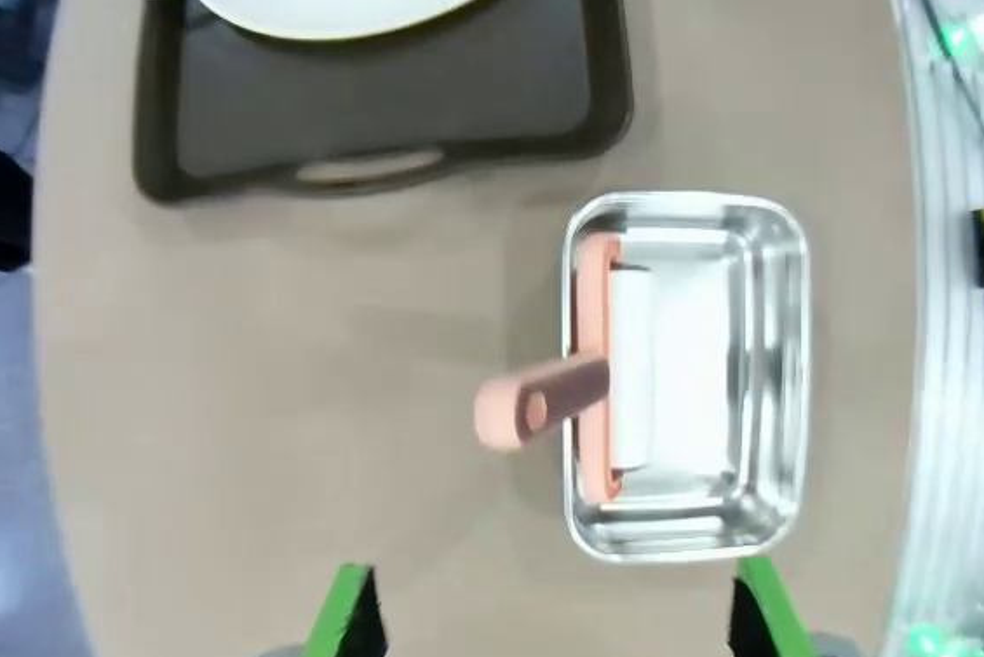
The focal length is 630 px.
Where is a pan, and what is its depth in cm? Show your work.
Pixel: (767, 373)
Edge pixels: (685, 192), (685, 562)
Apparent span = 562 − 192 = 370 px
Real span ≈ 18.7 cm
Depth = focal length × real span / apparent span = 630 × 18.7 / 370 = 31.8 cm
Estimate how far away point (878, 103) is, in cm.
34.7
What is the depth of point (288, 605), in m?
0.37
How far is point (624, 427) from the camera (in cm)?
31.6
